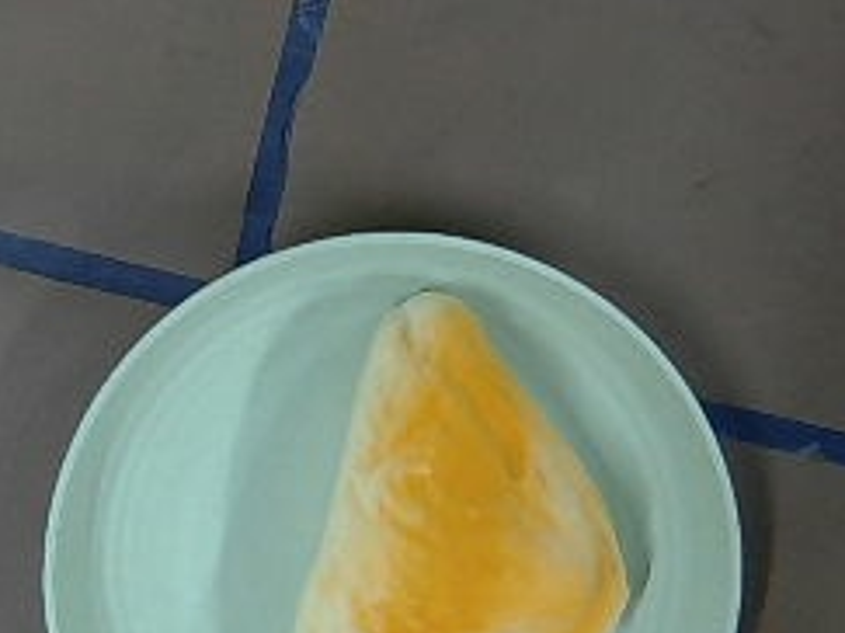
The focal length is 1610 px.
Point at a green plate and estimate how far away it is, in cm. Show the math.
Pixel: (203, 457)
Opposite edges: (46, 573), (738, 573)
Apparent span = 738 − 46 = 692 px
Physical span ≈ 20.1 cm
Depth = focal length × physical span / apparent span = 1610 × 20.1 / 692 = 46.8 cm
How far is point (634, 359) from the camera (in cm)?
46.0
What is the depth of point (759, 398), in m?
0.480
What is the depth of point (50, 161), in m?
0.473
